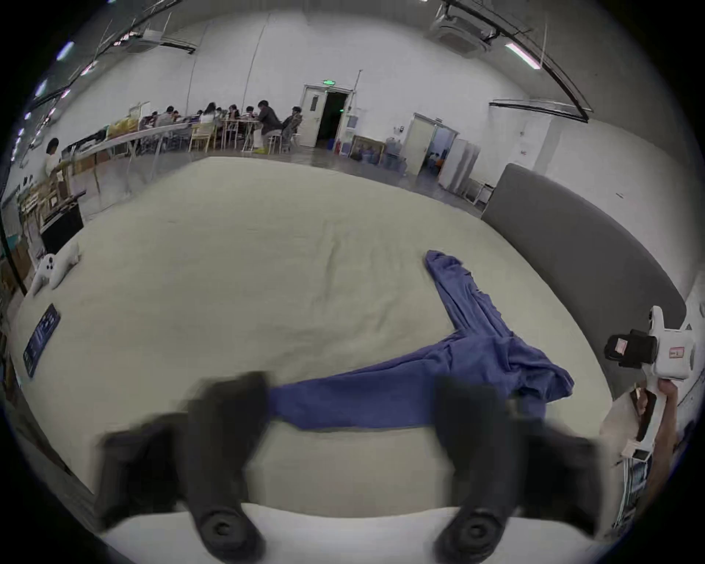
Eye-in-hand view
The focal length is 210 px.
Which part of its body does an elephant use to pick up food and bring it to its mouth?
An elephant uses its trunk.
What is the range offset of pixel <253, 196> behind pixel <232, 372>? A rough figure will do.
It's 38 centimetres farther away.
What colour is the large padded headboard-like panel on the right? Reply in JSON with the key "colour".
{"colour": "grey"}
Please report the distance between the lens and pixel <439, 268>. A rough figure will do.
Looks like 49 centimetres.
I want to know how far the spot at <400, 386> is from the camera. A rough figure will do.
That's 25 centimetres.
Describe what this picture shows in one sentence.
A wide fisheye view shows a piece of blue fabric lying on a pale bed-like surface between dark gripper fingers, with people sitting at tables in the background of a large white-walled room.
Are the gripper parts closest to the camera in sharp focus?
No, much of the gripper at the bottom looks blurry.
